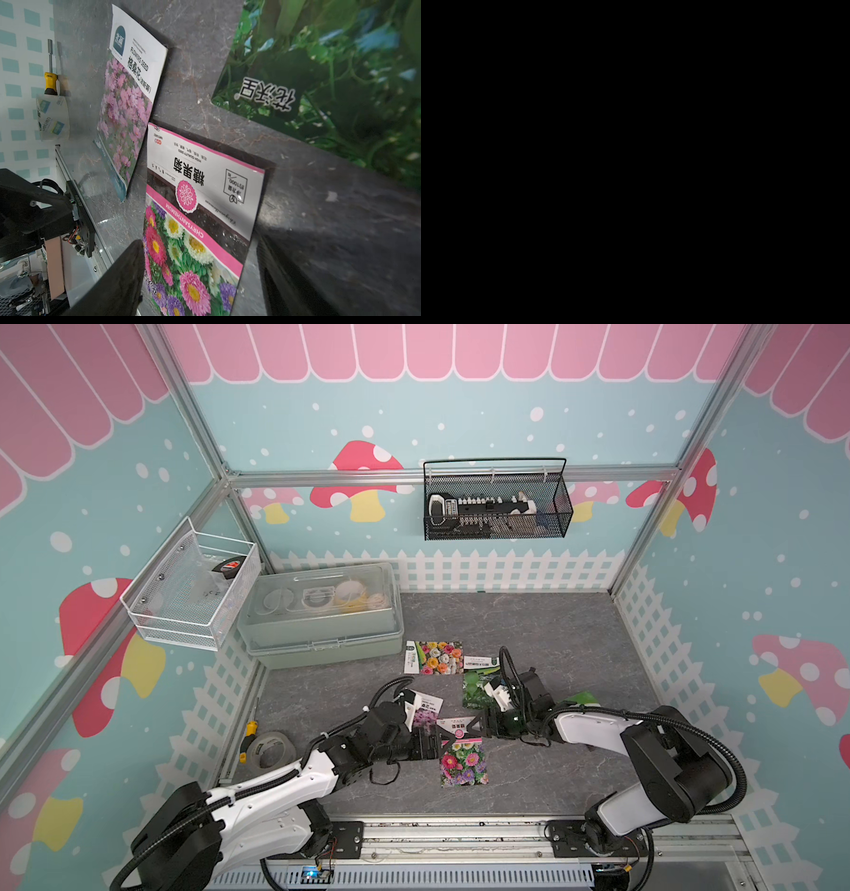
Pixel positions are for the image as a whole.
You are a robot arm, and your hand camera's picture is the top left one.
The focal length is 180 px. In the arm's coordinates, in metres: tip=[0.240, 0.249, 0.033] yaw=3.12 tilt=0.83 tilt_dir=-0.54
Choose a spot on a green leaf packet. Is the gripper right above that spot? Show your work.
Green leaf packet: at (348, 82)
Where the gripper would land: (227, 235)
Gap right in the image ~ 0.054 m
Gap up in the image ~ 0.078 m
Image right, in the arm's axes = (cos(yaw), sin(yaw)) = (cos(3.12), sin(3.12)) = (-1.000, 0.022)
Image up, in the arm's axes = (-sin(yaw), cos(yaw)) = (-0.022, -1.000)
Move = gap right * image right + gap up * image up = 0.054 * (-1.000, 0.022) + 0.078 * (-0.022, -1.000) = (-0.056, -0.077) m
Goal = tip + move = (0.240, 0.249) + (-0.056, -0.077) = (0.184, 0.172) m
Length of the move = sqrt((-0.056)**2 + (-0.077)**2) = 0.095 m
Lined up (within 0.02 m)? 0.095 >= 0.02, so no
